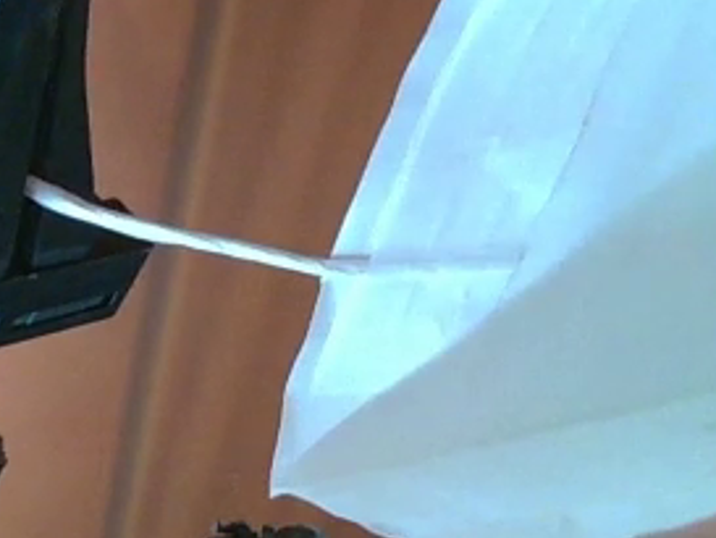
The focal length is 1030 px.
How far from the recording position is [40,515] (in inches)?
23.96

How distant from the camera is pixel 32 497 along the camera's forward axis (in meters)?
0.601

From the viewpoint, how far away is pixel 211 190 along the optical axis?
536mm

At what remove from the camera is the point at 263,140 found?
531 mm

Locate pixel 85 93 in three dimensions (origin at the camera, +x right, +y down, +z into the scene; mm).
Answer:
(-58, -37, 210)

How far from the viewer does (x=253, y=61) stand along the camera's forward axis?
51.0 centimetres

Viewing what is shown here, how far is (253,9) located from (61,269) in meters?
0.300

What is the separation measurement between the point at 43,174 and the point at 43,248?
17mm

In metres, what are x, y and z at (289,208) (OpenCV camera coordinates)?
(-0.038, -0.033, 0.553)

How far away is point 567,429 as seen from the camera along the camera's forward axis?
0.192 metres

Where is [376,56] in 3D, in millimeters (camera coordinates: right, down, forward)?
(9, -109, 524)

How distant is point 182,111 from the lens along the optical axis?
1.678 feet

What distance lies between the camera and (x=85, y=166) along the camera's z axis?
218 millimetres

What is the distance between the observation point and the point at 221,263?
55.5cm
